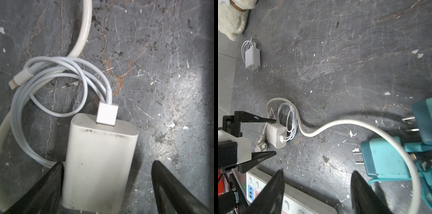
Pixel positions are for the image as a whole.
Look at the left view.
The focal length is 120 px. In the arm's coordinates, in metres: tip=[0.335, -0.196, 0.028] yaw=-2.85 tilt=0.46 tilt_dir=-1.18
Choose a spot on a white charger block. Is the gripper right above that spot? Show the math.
White charger block: pixel (98, 157)
Spot straight below the gripper: (107, 170)
Error right in the picture ≈ -0.006 m
Error up in the picture ≈ 0.016 m
Picture right, in the arm's axes = (cos(yaw), sin(yaw)) = (cos(-2.85), sin(-2.85)) = (-0.958, -0.287)
Picture up, in the arm's axes = (-sin(yaw), cos(yaw)) = (0.287, -0.958)
Move = error right × picture right + error up × picture up = -0.006 × (-0.958, -0.287) + 0.016 × (0.287, -0.958) = (0.010, -0.014) m
Goal = tip + move = (0.335, -0.196) + (0.010, -0.014) = (0.345, -0.210) m
Distance to move = √(0.010² + (-0.014)²) = 0.017 m
Lined up (within 0.02 m)? 0.017 < 0.02, so yes
